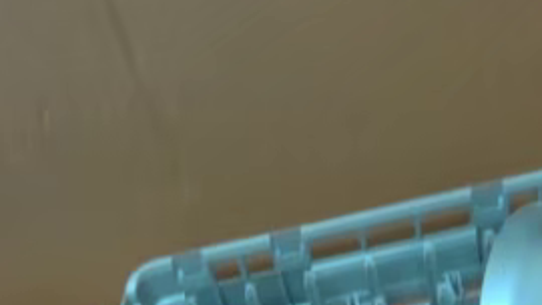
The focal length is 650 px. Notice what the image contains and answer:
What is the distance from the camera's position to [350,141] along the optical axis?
0.650m

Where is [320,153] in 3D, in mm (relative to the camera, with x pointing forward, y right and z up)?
(657, 50, -2)

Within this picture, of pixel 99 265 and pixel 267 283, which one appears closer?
pixel 267 283

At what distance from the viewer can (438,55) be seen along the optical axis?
610mm

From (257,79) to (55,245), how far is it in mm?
289

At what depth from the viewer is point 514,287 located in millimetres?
452

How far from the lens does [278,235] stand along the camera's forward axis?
0.599 m

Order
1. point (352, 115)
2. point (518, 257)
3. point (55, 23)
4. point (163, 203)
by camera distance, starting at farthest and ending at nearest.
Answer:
point (163, 203) → point (352, 115) → point (55, 23) → point (518, 257)

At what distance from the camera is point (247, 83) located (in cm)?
62.1

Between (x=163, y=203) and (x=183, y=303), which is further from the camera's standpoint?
(x=163, y=203)

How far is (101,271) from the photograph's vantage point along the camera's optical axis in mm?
722

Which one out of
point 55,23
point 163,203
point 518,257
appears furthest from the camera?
point 163,203

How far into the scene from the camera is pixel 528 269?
1.424ft

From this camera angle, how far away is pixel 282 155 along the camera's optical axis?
65.7 cm

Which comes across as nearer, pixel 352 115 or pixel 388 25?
pixel 388 25

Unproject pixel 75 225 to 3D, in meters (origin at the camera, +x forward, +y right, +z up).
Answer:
(0.693, -0.205, -0.078)

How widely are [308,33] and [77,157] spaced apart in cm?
25.7

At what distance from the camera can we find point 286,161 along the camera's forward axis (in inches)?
26.02

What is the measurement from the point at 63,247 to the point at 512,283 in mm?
471

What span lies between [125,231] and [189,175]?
10.0 centimetres

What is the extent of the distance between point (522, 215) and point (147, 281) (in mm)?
342

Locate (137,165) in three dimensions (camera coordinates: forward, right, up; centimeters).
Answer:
(66.2, -13.2, -1.4)

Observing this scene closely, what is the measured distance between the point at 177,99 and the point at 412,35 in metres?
0.226
